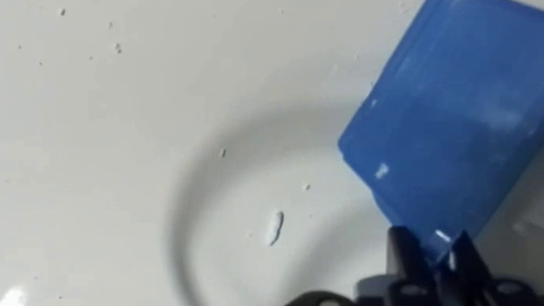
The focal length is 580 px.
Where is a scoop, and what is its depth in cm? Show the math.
Pixel: (461, 108)
Opposite edges: (398, 43), (541, 148)
Apparent size = sqrt((541 - 398)^2 + (148 - 43)^2) = 177 px
Real size: about 5.1 cm
Depth = focal length * real size / apparent size = 580 * 5.1 / 177 = 16.7 cm
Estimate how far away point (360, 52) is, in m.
0.197
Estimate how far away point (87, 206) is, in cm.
20.3
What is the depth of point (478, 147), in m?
0.158
